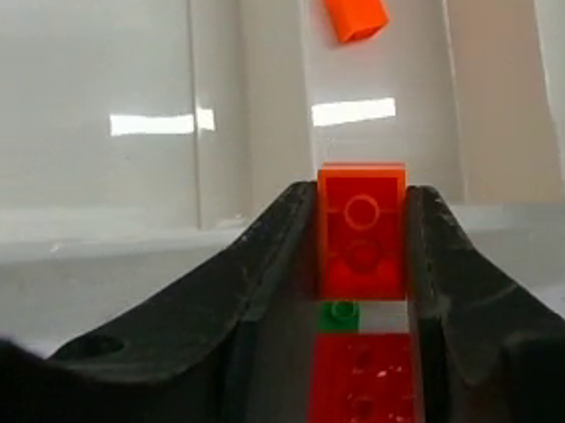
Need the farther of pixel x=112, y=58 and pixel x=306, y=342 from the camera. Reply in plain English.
Farther: pixel x=112, y=58
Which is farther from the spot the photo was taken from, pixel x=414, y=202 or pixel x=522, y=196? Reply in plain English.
Probably pixel x=522, y=196.
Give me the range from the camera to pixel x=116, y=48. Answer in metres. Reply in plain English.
Depth: 0.282 m.
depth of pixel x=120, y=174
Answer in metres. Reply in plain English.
Close to 0.278 m.
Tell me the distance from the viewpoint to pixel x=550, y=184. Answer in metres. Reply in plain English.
Close to 0.255 m.
